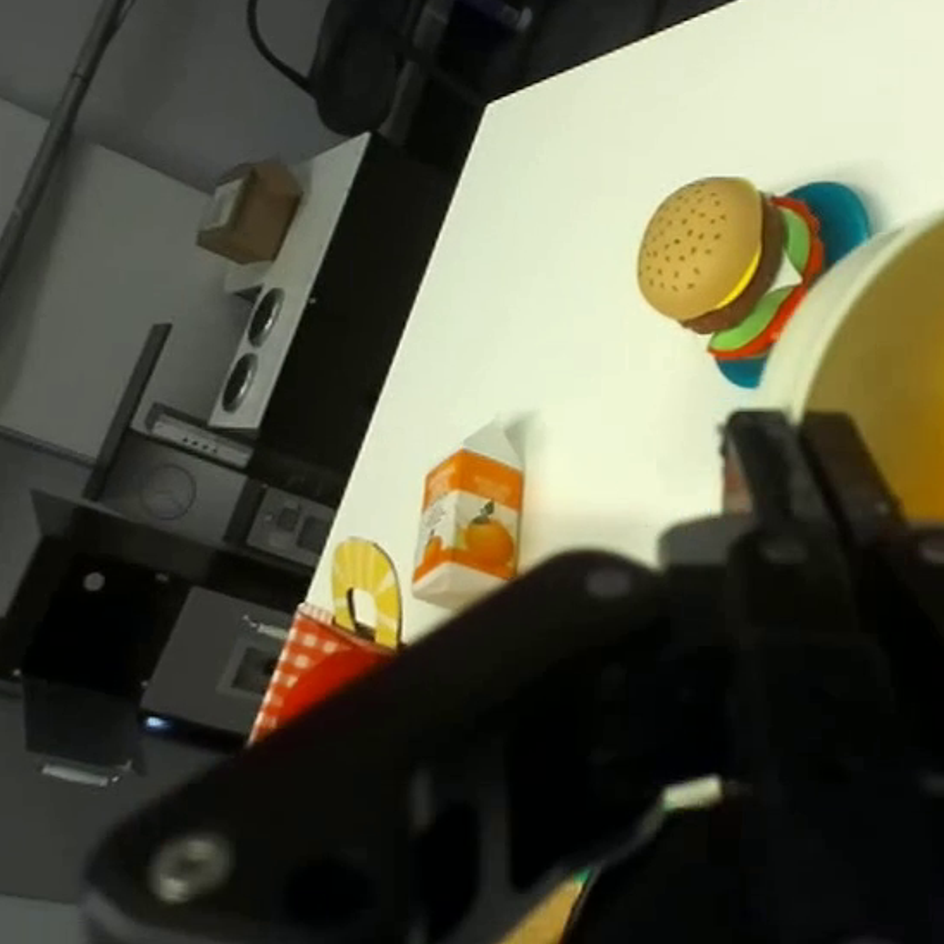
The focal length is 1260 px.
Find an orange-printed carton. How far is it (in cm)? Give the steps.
Location: (472, 486)
Opposite edges: (423, 508), (519, 522)
Size in the image = √((519 − 423)² + (522 − 508)²) = 97 px
True size ≈ 5.1 cm
Distance from the camera = focal length × true size / size in the image = 1260 × 5.1 / 97 = 66.2 cm
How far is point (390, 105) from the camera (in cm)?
251.2
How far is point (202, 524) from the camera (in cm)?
265.9
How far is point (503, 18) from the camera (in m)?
3.02
